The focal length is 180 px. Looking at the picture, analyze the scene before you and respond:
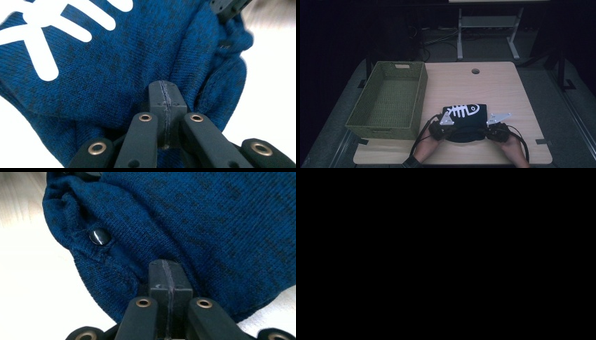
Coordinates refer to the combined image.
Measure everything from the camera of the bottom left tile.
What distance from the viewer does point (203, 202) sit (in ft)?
0.283

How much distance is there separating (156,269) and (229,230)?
0.126ft

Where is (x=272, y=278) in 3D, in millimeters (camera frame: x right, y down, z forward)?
(55, 10, 79)

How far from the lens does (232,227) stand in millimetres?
83

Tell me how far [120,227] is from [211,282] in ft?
0.177

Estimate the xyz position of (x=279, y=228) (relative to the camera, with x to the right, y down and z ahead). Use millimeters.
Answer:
(56, -12, 77)

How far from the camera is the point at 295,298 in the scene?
0.372 ft

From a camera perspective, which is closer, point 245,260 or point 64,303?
point 245,260

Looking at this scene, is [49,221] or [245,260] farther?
[49,221]

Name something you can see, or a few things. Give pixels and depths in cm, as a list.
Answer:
- dark button [99, 236]: 9.8 cm

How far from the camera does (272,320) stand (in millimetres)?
109

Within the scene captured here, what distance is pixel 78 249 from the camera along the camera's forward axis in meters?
0.096

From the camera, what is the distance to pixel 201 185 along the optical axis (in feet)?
0.283

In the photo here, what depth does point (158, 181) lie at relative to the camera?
9.3cm

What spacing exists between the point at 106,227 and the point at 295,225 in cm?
8.7

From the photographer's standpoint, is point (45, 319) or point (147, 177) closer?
point (147, 177)

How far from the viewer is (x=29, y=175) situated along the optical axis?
0.210m

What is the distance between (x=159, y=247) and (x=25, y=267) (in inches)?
4.82
